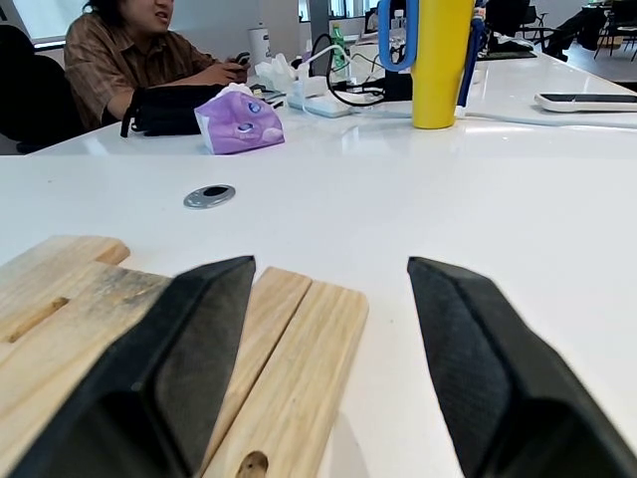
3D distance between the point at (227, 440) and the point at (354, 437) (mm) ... 53
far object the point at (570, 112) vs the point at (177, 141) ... point at (177, 141)
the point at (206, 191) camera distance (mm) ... 358
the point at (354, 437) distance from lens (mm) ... 131
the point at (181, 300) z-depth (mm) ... 68
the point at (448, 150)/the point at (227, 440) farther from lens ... point at (448, 150)
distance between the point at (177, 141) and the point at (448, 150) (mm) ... 488
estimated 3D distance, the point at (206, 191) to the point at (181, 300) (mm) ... 320
